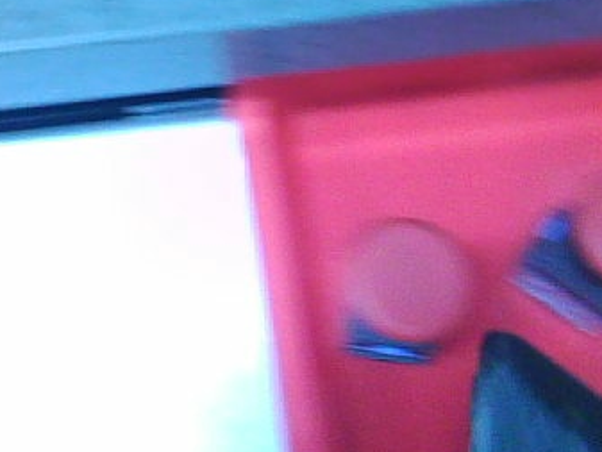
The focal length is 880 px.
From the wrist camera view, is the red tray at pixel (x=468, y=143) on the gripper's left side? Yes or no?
No
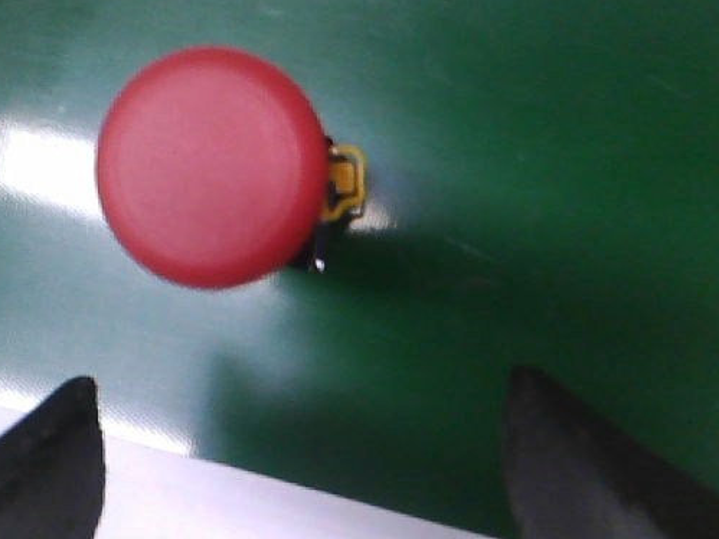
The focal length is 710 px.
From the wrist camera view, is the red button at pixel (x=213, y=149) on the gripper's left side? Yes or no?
Yes
